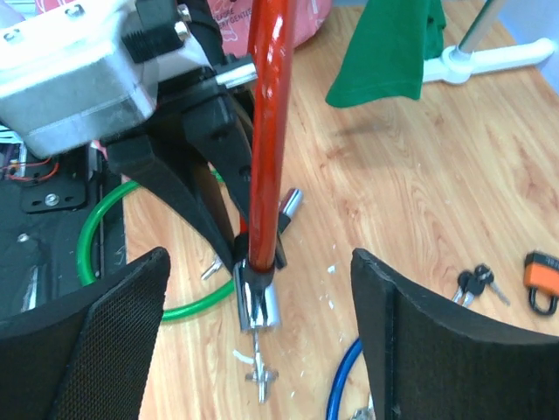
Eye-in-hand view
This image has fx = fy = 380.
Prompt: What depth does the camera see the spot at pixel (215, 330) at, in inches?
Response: It's about 15.4 in away.

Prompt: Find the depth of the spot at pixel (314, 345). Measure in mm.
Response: Depth: 395 mm.

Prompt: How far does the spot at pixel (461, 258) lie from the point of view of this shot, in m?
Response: Roughly 0.463 m from the viewpoint.

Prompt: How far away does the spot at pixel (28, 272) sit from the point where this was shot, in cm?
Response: Approximately 39.3 cm.

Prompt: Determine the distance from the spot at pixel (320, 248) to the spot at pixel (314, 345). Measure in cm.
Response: ~11.1 cm

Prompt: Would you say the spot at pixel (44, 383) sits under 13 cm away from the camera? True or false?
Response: true

